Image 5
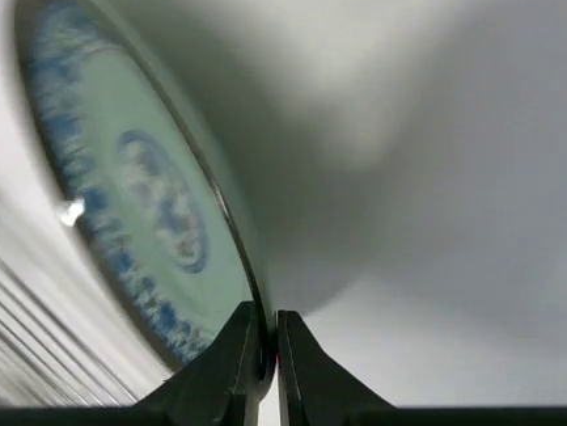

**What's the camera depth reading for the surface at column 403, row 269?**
17.0 centimetres or so.

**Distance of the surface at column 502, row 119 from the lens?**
The depth is 12.8 centimetres.

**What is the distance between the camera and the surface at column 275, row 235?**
Around 18.9 centimetres.

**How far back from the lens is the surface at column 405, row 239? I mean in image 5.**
16.3 centimetres.

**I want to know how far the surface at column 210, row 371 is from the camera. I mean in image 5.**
That's 9.2 centimetres.

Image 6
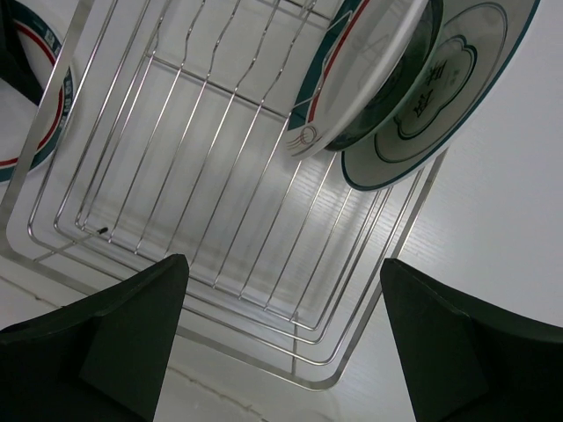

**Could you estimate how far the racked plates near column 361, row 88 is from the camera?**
The depth is 19.6 centimetres.

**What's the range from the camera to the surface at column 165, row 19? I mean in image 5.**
It's about 15.9 centimetres away.

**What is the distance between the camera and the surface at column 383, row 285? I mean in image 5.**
17.9 centimetres, roughly.

